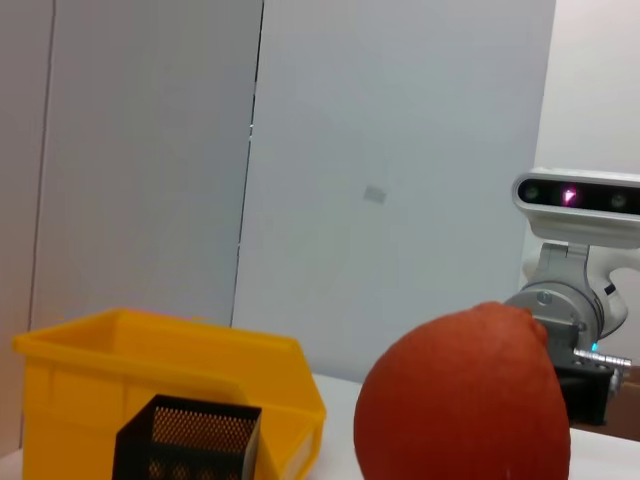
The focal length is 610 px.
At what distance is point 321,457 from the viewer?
0.596m

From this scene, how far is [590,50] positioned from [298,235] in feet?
6.221

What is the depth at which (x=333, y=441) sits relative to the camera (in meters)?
0.638

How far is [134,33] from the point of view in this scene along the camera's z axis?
63.0 cm

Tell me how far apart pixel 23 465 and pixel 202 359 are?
0.162m

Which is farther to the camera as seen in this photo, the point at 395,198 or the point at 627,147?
the point at 627,147

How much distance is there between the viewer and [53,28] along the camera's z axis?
52.5 centimetres

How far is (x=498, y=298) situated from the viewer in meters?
0.826

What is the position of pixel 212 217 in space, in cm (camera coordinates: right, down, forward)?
(-13.9, -3.5, 83.6)

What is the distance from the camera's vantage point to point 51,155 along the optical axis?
1.769ft

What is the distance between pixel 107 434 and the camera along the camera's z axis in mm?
449

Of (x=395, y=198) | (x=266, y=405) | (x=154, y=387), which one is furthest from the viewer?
(x=395, y=198)

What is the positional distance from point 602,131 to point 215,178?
1.957 m

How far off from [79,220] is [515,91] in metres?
0.570

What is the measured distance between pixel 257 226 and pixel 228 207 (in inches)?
2.35

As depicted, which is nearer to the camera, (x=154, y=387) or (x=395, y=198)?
(x=154, y=387)

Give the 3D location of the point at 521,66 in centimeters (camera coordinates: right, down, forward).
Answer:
(27.4, -23.3, 80.9)

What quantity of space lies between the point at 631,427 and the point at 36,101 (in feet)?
7.908

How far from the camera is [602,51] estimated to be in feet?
7.507

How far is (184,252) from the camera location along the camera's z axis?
2.552ft

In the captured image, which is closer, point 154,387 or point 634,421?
point 154,387

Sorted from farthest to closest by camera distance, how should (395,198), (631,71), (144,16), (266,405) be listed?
(631,71)
(395,198)
(144,16)
(266,405)

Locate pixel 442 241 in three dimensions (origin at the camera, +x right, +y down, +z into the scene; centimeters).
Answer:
(17.9, -0.2, 84.4)
